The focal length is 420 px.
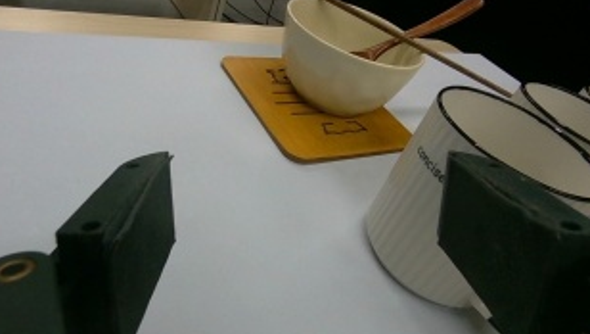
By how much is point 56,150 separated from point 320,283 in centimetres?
16.4

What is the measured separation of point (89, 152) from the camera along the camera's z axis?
0.23 meters

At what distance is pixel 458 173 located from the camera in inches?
3.68

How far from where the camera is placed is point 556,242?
67 mm

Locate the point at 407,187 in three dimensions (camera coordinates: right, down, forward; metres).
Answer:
(0.059, 0.010, 0.223)

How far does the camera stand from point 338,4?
1.149ft

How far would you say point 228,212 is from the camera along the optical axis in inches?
9.34

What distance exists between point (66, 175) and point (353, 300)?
0.17m

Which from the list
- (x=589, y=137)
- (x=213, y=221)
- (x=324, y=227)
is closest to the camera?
(x=213, y=221)

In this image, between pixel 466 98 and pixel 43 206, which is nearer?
pixel 43 206

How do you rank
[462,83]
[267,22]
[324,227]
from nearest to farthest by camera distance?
1. [324,227]
2. [462,83]
3. [267,22]

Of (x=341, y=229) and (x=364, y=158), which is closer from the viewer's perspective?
(x=341, y=229)

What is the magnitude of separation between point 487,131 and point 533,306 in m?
0.20

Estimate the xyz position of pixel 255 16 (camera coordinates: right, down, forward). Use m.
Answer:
(-0.210, -0.801, 2.162)

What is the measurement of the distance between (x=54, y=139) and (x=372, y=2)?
1468 millimetres

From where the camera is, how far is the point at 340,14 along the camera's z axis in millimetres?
384

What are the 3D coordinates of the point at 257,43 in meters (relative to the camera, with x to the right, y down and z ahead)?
(-0.039, -0.129, 0.425)

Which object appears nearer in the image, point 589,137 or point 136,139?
point 136,139

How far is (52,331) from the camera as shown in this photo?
48 millimetres

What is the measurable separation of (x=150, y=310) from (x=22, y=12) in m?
0.33

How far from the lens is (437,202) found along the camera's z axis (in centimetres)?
20.6

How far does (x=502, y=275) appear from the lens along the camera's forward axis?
3.14 inches
